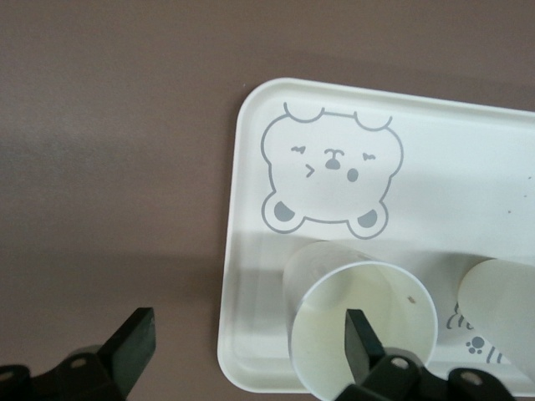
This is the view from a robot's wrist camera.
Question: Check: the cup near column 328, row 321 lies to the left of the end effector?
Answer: nope

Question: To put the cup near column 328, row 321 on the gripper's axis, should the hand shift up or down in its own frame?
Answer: down

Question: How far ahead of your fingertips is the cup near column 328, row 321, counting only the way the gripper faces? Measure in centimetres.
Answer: 6.6 centimeters

